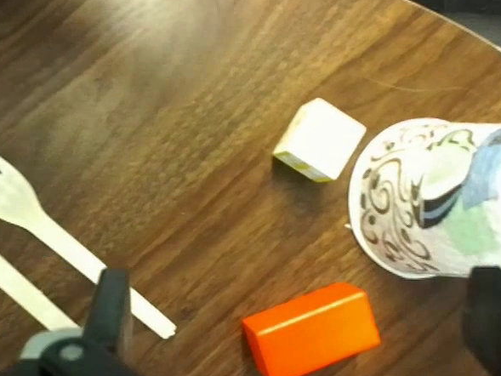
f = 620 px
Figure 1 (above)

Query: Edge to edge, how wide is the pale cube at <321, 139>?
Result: 3.4 cm.
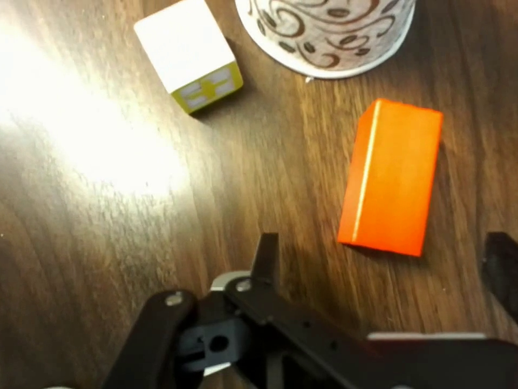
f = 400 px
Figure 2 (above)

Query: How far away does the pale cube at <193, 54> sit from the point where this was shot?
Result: 15.1 cm.
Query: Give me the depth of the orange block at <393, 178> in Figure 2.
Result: 15.3 cm.
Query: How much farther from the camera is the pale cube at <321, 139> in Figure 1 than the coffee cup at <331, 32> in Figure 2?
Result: 14.9 cm.
